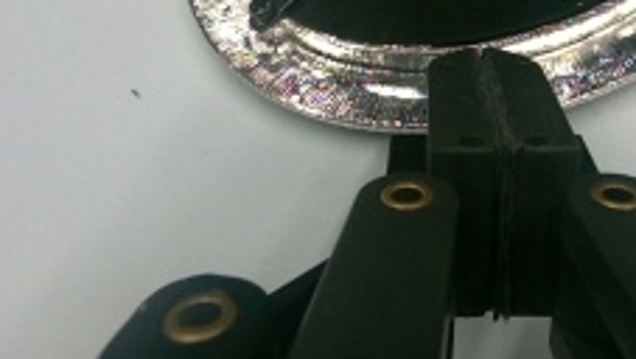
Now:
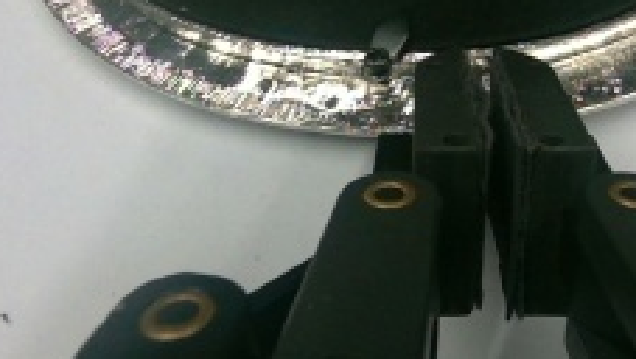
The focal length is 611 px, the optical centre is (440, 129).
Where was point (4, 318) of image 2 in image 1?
[132, 92]
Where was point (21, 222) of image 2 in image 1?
[147, 22]
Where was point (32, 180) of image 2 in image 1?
out of view
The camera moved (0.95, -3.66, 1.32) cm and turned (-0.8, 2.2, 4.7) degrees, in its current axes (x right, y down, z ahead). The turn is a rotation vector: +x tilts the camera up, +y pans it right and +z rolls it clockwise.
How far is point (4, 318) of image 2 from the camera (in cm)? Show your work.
Same point in image 1: (132, 92)
Lens distortion: small
Without the rotation = (132, 92) rotated by (0.8, -2.2, -4.7) degrees = (99, 109)
Parallax in y = 109 − 318 = -209 px
Pixels from centre = 109 − 129 = -20 px
Depth = (focal length × move down − pixels from centre × move ahead) / parallax = (611 × (-3.66) − (-20) × 1.32) / (-209) = (-2236.26 − (-26.4)) / (-209) = -2209.86 / (-209) = 10.6 cm
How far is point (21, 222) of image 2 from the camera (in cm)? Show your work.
Same point in image 1: (147, 22)
Lens distortion: small
Without the rotation = (147, 22) rotated by (0.8, -2.2, -4.7) degrees = (109, 37)
Parallax in y = 37 − 222 = -185 px
Pixels from centre = 37 − 129 = -92 px
Depth = (focal length × move down − pixels from centre × move ahead) / parallax = (611 × (-3.66) − (-92) × 1.32) / (-185) = (-2236.26 − (-121.44)) / (-185) = -2114.82 / (-185) = 11.4 cm
